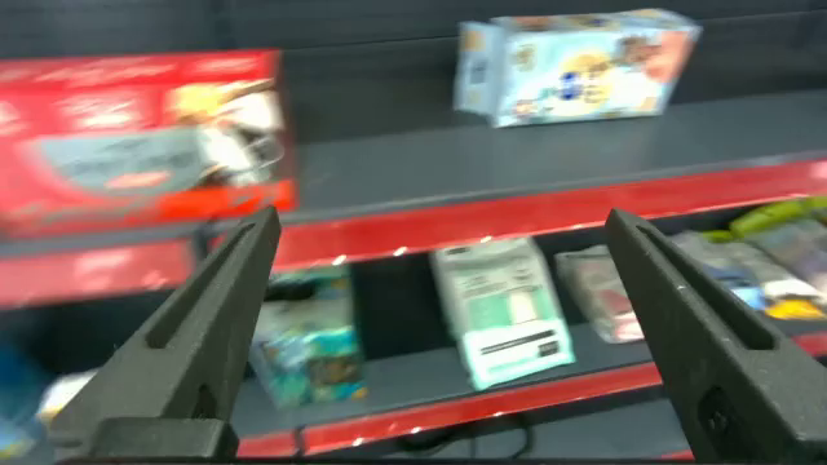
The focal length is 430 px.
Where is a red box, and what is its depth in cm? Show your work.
Pixel: (145, 137)
Endpoints: (142, 56), (149, 224)
Span in pixels = √((149 - 142)² + (224 - 56)²) = 168 px
Actual span ≈ 13.9 cm
Depth = focal length × actual span / span in pixels = 430 × 13.9 / 168 = 35.6 cm
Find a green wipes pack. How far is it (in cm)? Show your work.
Pixel: (500, 305)
Endpoints: (450, 323), (554, 292)
Span in pixels = √((554 - 450)² + (323 - 292)²) = 109 px
Actual span ≈ 19.0 cm
Depth = focal length × actual span / span in pixels = 430 × 19.0 / 109 = 75.0 cm
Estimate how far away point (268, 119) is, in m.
0.326
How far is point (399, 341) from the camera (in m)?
0.780
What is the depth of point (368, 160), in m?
0.455
